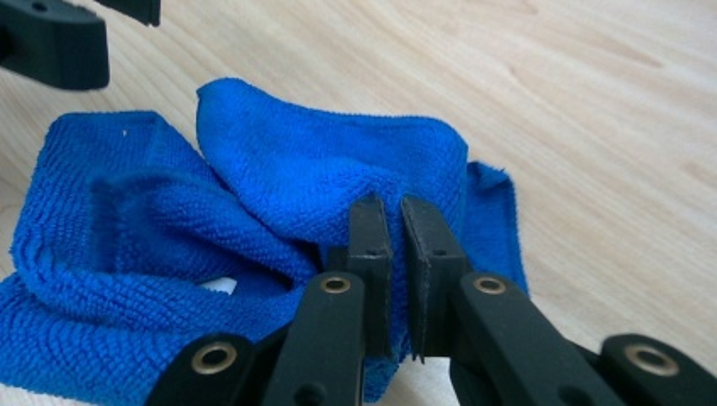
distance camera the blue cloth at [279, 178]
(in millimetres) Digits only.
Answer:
112
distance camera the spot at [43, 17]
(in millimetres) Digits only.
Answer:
90
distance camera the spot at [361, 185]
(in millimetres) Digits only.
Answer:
98
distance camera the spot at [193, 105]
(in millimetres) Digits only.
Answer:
201
